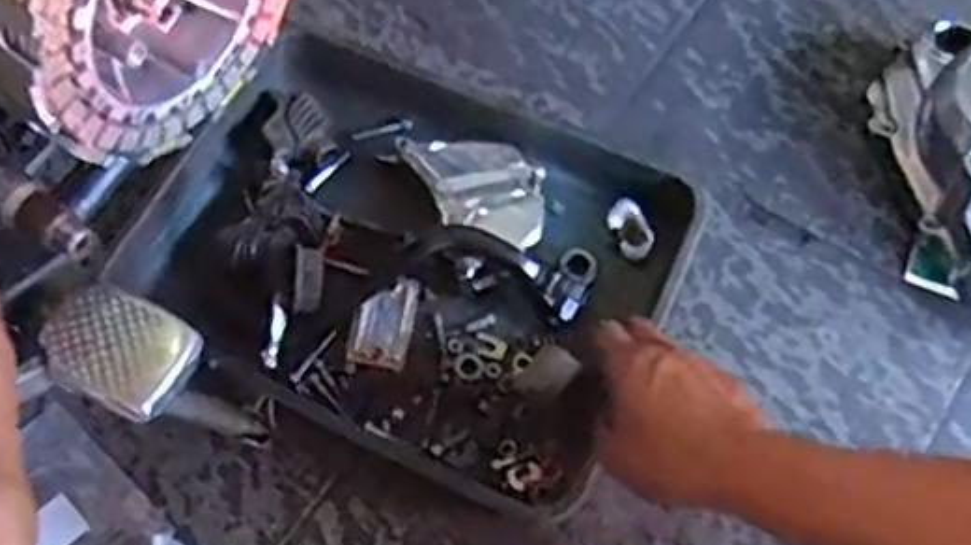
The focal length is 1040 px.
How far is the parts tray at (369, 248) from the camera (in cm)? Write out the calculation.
Opposite edges: (106, 258), (589, 467)
True size: about 36.3 cm
Size in the image = sqrt((589 - 106)^2 + (467 - 258)^2) = 526 px
Depth = focal length * true size / size in the image = 1040 * 36.3 / 526 = 71.8 cm
